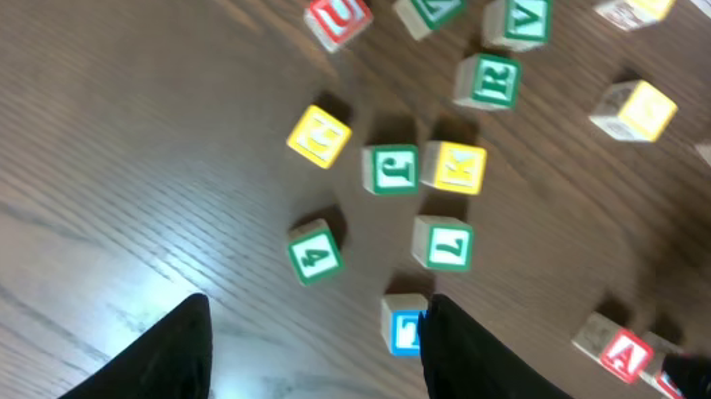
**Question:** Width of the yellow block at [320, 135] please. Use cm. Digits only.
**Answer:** 3.0

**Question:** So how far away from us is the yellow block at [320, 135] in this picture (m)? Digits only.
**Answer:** 0.273

